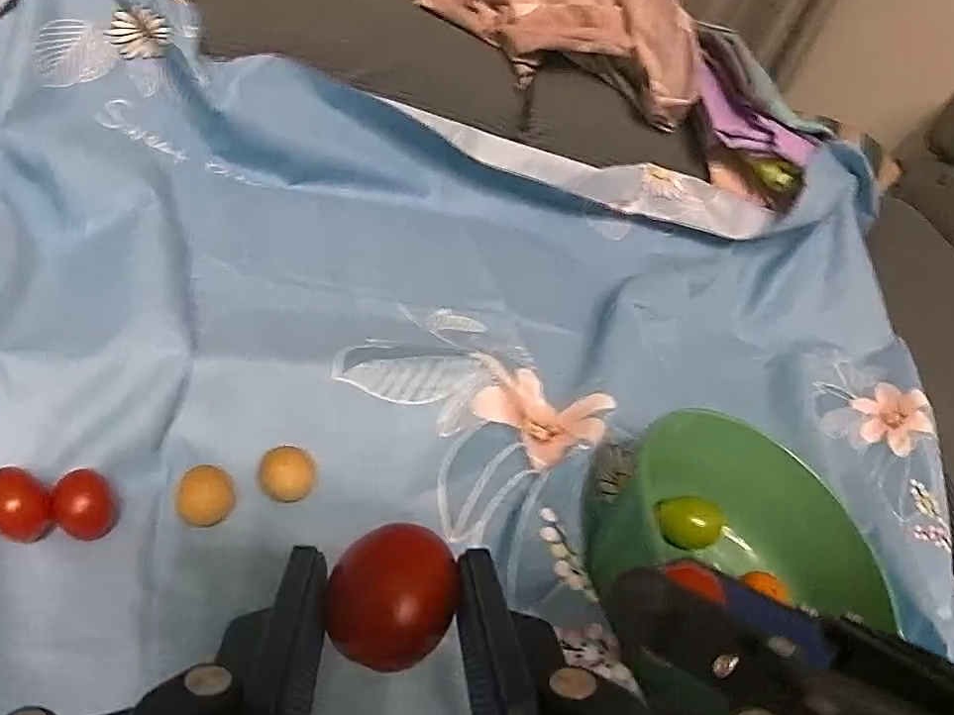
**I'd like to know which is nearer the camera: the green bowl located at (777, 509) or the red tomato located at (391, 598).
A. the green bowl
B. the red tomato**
B

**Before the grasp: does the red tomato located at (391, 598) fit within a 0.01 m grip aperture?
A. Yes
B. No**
B

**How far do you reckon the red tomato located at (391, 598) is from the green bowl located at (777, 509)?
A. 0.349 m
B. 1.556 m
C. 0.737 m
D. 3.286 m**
A

